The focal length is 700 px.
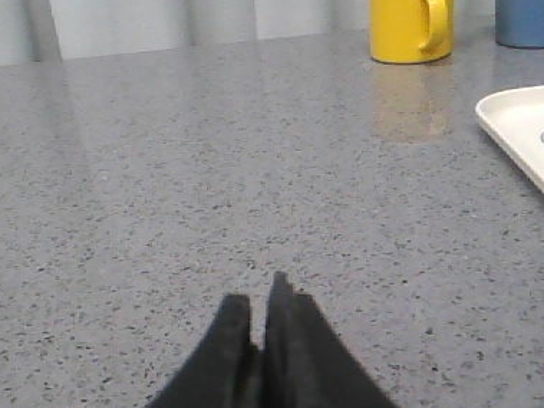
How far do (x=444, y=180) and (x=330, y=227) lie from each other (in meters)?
0.076

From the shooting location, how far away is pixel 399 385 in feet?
0.754

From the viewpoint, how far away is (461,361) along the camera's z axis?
23.8 centimetres

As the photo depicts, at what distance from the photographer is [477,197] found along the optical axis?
13.58 inches

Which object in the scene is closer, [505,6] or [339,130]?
[339,130]

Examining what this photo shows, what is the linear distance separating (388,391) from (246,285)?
0.085 m

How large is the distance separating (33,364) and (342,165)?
0.665 ft

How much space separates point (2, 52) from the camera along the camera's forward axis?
0.704 meters

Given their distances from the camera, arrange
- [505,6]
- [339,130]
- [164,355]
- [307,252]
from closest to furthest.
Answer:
[164,355]
[307,252]
[339,130]
[505,6]

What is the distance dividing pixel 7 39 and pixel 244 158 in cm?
39.5

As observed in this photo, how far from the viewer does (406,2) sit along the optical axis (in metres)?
0.552

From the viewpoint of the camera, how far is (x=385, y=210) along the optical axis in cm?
34.2

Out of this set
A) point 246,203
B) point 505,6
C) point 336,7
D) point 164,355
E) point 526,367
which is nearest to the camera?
point 526,367

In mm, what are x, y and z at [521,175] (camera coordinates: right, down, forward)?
(128, -14, 362)

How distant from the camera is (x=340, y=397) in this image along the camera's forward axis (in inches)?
3.33

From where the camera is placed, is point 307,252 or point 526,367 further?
point 307,252

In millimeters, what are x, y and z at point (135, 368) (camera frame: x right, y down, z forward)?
(-48, 58, 251)

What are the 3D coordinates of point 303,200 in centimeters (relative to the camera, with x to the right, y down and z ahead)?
(1.6, -0.2, 36.1)

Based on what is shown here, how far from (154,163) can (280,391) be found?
0.342m

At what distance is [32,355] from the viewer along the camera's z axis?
0.265 meters

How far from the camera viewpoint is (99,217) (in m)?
0.367

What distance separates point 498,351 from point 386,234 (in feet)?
0.297

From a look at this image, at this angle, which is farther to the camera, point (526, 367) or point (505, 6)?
point (505, 6)
